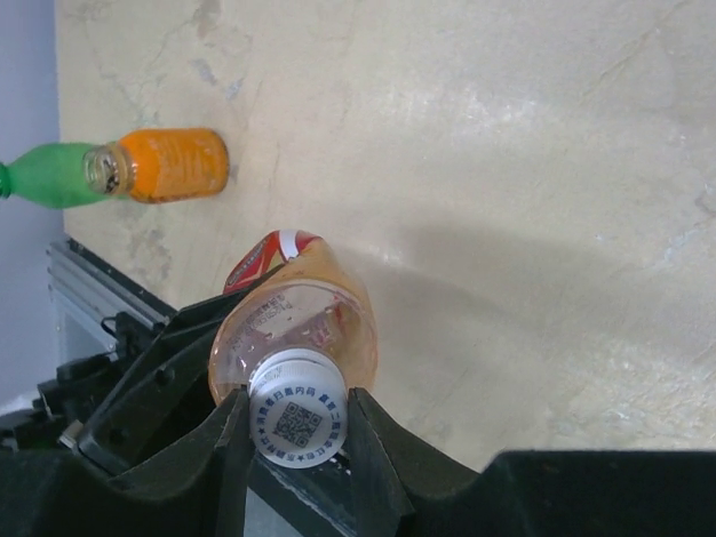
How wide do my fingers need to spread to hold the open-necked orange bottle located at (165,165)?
about 5.9 centimeters
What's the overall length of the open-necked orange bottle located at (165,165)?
about 12.1 centimeters
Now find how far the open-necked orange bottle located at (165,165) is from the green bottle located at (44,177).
about 12.9 centimeters
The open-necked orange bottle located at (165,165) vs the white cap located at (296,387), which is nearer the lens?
the white cap
